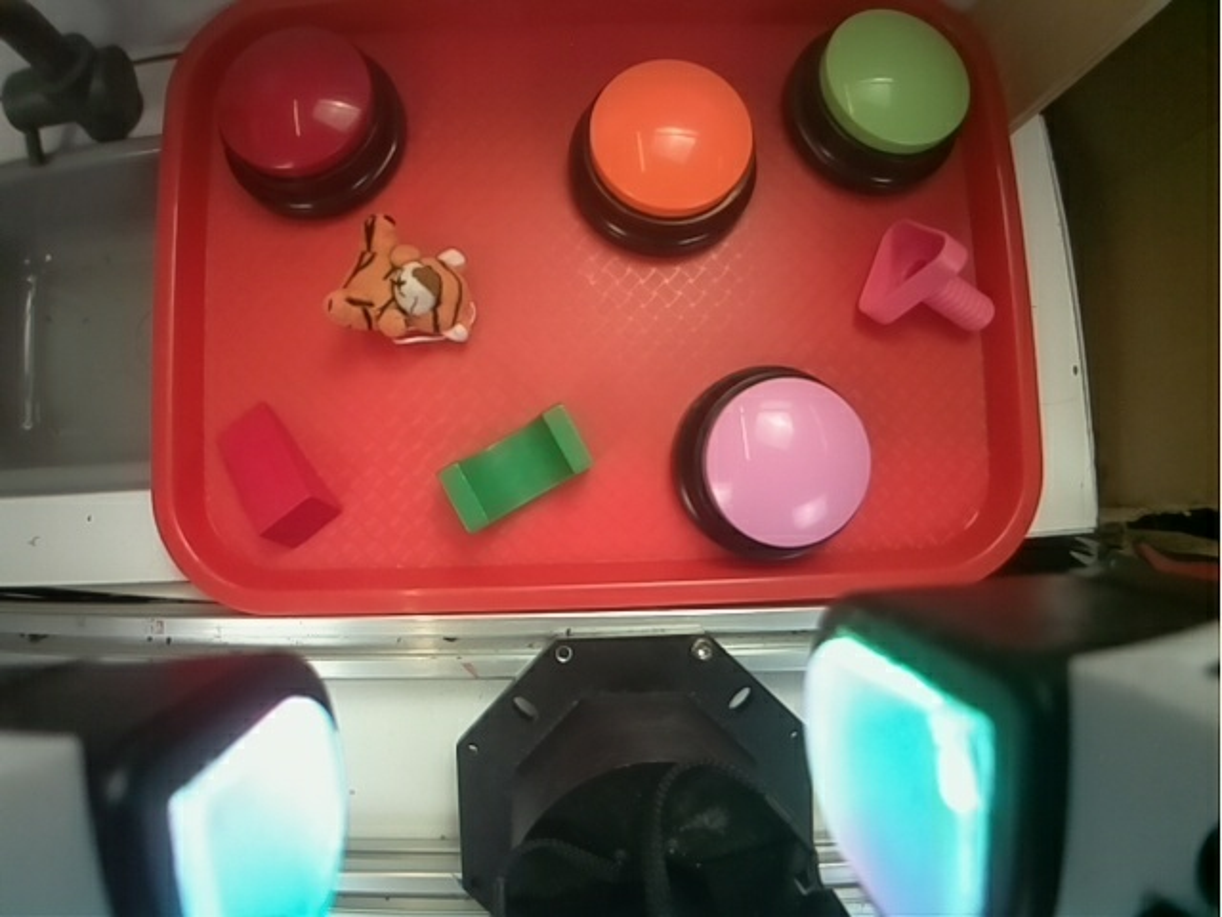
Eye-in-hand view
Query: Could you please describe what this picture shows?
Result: A red tray holds four dome-shaped buttons, a small tiger toy, a few blocks and a pink plastic bolt, with two glowing gripper fingers in the foreground.
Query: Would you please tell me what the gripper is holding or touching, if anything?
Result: Nothing
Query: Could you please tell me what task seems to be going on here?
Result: Possibly handling objects on a tray
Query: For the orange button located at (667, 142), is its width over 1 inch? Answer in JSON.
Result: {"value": true}
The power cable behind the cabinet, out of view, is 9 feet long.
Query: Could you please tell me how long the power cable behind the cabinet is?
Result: The power cable is 9 feet long.
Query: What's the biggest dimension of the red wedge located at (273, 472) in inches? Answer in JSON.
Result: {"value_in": 2.5}
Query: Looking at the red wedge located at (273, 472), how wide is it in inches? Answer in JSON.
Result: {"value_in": 1.4}
